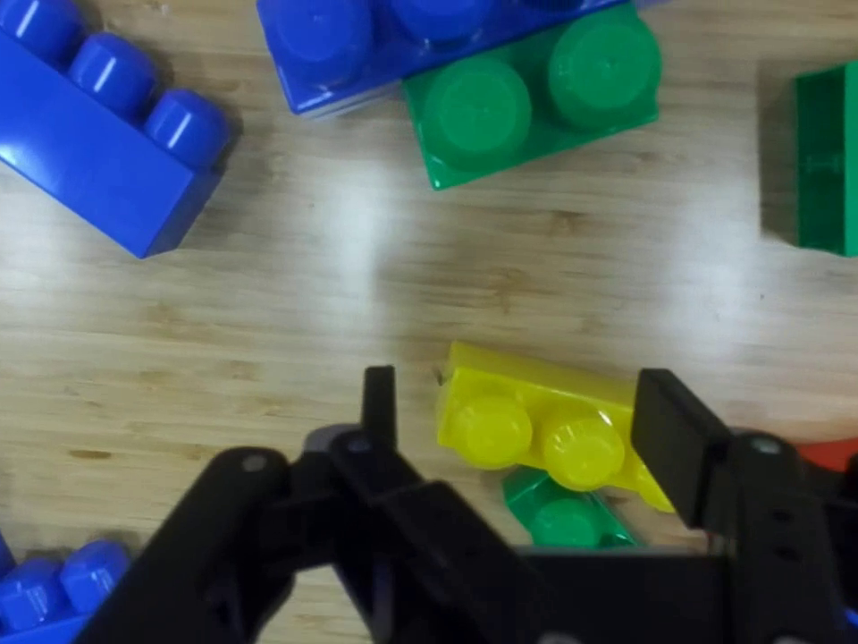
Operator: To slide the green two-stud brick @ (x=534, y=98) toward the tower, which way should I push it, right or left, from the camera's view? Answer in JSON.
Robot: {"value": "left"}
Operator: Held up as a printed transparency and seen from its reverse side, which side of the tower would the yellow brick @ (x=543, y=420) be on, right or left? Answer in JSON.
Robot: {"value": "left"}
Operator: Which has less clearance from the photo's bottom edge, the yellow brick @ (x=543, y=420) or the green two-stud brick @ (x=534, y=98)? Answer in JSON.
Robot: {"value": "the yellow brick"}
